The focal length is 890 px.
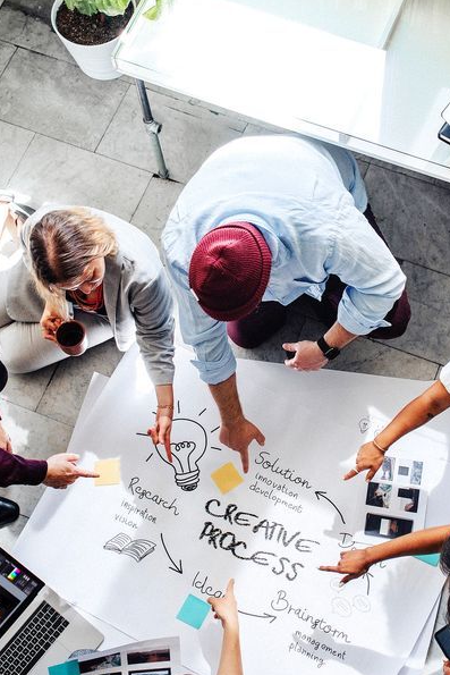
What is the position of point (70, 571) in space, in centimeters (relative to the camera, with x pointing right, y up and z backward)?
(-44, -66, -254)

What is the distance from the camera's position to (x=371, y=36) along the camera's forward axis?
2.43 metres

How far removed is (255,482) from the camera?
2.57 meters

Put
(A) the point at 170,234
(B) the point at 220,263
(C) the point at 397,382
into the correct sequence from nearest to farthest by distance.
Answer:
(B) the point at 220,263, (A) the point at 170,234, (C) the point at 397,382

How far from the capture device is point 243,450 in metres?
2.56

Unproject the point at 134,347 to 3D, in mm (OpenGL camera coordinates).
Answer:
(-281, -32, -2780)

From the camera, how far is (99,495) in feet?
8.59

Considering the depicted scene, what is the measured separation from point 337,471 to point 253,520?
28 cm

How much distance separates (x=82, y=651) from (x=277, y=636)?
53 cm

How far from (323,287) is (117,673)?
45.1 inches

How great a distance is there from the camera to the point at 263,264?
6.04 ft

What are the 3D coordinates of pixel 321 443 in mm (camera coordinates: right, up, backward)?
(281, -308, -2593)

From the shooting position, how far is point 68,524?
8.51 ft

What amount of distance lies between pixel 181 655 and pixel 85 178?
162cm

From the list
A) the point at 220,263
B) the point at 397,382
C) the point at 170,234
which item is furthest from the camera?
the point at 397,382

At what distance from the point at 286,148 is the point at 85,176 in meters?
1.13

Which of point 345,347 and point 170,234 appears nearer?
point 170,234

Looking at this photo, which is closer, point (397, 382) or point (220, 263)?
point (220, 263)

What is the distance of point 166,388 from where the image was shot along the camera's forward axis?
101 inches

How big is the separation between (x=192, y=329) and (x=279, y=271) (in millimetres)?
260

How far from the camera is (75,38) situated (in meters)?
2.90

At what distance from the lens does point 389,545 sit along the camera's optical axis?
224 cm

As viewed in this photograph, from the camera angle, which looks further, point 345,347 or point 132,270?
point 345,347
